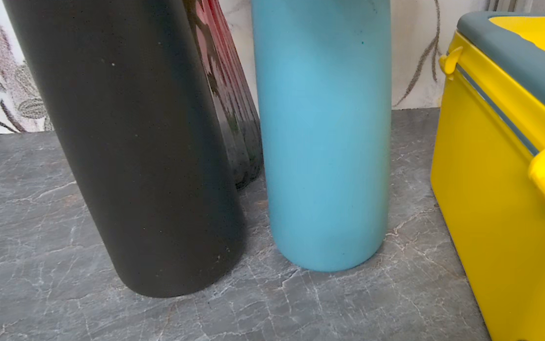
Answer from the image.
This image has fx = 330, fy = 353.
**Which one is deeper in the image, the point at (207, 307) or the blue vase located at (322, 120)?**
point at (207, 307)

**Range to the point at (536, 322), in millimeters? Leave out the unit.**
147

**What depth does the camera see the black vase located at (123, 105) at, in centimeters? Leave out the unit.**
19.4

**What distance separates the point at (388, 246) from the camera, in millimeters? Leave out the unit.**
277

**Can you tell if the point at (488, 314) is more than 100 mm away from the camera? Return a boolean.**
true

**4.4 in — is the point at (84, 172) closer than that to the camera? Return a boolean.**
false

